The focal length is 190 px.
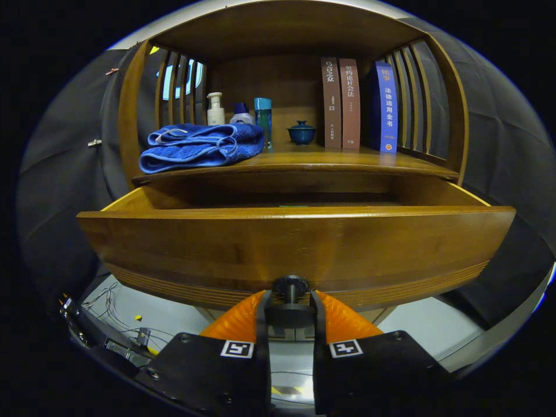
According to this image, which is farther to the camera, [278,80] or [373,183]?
[278,80]

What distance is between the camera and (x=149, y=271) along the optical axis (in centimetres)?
15.1

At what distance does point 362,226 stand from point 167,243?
145 millimetres

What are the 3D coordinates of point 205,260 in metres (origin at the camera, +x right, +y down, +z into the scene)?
(-0.056, 0.046, 0.134)

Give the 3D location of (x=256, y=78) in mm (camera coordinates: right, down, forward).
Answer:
(-73, -447, 436)

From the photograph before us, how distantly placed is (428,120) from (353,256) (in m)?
0.360

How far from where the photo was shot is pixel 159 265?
0.144 m

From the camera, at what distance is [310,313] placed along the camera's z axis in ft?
0.317

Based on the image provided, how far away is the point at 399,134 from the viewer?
14.24 inches

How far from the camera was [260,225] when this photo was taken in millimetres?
117

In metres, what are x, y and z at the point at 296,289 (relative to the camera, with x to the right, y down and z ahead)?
(0.013, 0.068, 0.127)

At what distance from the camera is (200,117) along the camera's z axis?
0.464m

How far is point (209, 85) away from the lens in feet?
1.480

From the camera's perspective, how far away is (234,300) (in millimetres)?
144

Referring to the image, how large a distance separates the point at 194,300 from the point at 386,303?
6.95 inches

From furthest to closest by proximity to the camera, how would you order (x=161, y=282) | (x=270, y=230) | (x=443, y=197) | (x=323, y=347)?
(x=443, y=197) → (x=161, y=282) → (x=270, y=230) → (x=323, y=347)

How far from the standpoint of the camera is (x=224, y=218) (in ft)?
0.383

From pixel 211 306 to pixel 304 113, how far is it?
0.549 metres

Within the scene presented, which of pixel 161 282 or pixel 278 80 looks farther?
pixel 278 80

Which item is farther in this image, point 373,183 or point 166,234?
point 373,183

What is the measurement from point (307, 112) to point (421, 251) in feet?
1.664

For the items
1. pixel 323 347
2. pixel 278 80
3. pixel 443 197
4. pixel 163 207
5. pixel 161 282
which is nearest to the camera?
pixel 323 347

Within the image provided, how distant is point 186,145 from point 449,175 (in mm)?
391
